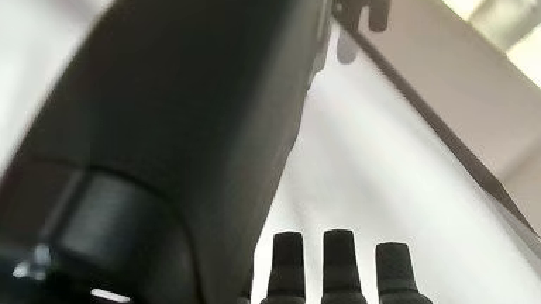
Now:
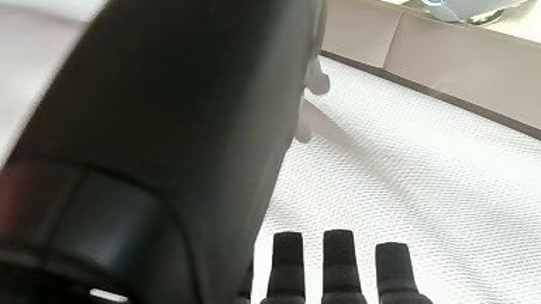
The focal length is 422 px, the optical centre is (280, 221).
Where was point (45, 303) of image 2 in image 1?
on the gripper
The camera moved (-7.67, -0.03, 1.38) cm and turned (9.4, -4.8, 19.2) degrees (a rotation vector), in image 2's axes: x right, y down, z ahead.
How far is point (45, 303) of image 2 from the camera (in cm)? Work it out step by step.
Match in image 1: it moves with the camera, so can't triangulate
Depth by eye ≈ 5.7 cm
